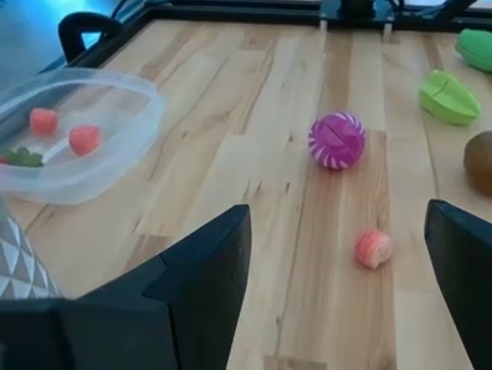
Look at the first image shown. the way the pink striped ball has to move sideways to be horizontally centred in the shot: left.
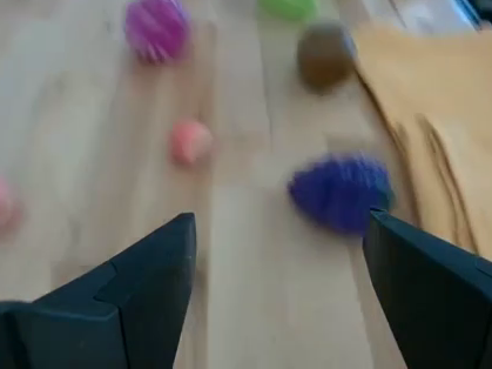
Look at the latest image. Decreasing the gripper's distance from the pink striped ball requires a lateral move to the left.
